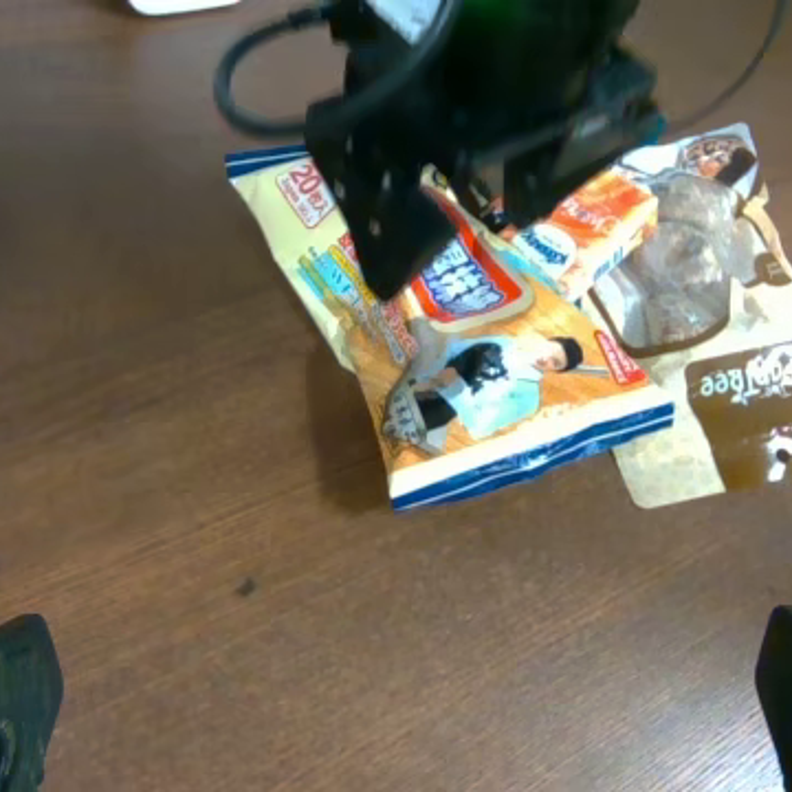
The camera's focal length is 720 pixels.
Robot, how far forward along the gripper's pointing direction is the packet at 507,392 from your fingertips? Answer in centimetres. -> approx. 21.0cm
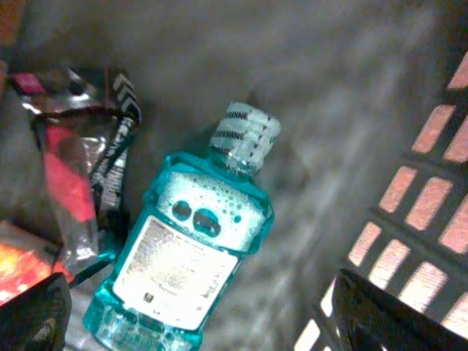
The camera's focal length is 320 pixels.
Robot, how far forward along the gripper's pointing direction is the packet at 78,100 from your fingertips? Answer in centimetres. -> approx. 10.7cm
